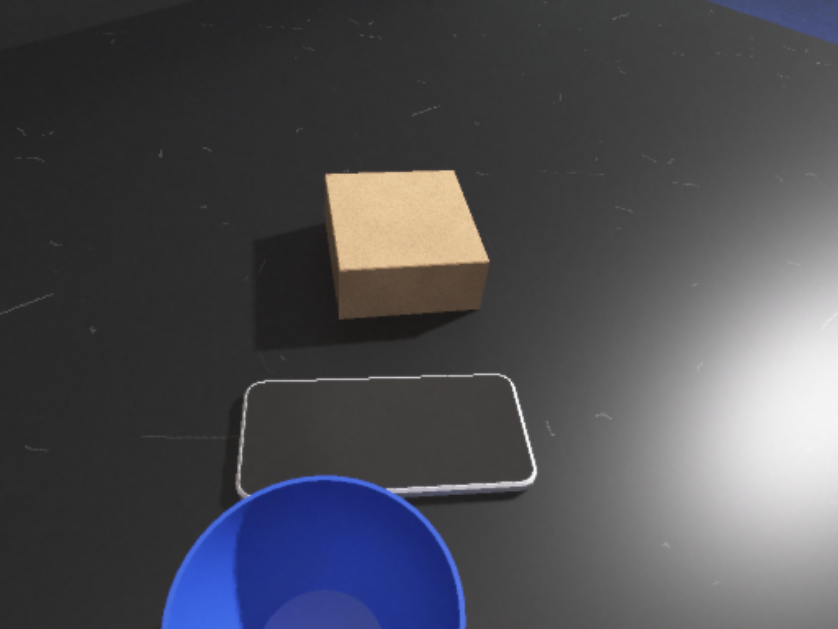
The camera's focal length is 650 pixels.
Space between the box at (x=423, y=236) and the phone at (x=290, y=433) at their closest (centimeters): 5.5
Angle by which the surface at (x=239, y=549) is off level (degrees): 71
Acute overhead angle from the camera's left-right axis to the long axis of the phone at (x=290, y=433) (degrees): 6
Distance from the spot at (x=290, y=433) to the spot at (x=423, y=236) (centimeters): 15.7
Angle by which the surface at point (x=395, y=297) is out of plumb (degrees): 0
